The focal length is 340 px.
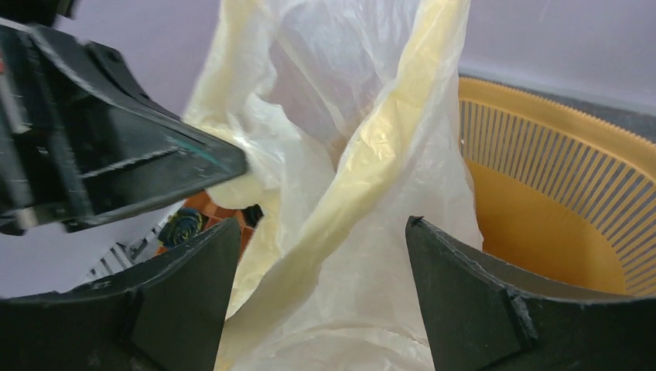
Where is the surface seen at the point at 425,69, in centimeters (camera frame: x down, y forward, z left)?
(-5.4, 15.3, -4.5)

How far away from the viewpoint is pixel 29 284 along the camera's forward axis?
66.5 centimetres

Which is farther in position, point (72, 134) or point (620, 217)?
point (620, 217)

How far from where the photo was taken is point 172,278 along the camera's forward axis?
83 mm

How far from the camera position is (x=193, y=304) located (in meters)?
0.096

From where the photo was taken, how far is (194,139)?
16.6cm

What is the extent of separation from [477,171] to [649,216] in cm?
14.4

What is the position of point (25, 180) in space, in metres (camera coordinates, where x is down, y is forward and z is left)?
(-0.003, 0.155, 0.140)

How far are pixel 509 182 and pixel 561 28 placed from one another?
35.3 cm

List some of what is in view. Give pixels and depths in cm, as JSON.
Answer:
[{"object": "bag", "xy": [364, 162], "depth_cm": 14.1}]

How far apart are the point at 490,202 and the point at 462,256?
30.9 centimetres

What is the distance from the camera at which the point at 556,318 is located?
53 mm

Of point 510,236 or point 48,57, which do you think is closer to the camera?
point 48,57

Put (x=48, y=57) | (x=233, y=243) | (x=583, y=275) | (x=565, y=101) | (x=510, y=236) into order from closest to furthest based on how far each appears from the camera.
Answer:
(x=233, y=243) → (x=48, y=57) → (x=583, y=275) → (x=510, y=236) → (x=565, y=101)

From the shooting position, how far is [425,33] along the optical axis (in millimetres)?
153

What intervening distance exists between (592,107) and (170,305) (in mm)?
676

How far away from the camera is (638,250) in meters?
0.237

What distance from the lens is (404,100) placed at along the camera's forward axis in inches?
5.94
